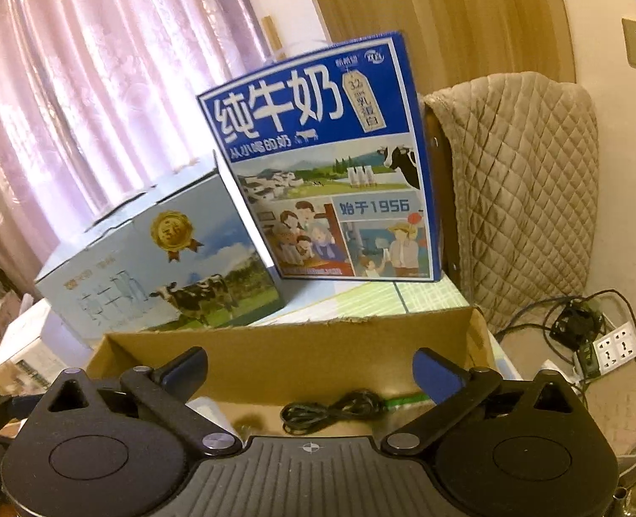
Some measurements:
**So how far away from us is point (207,208) in this picture in centimeters?**
30.9

**How far is point (207,110) from me, looking through this camera in centimeters?**
31.1

**What's the 3D distance point (241,331) to point (207,110) in centimeters?**
24.8

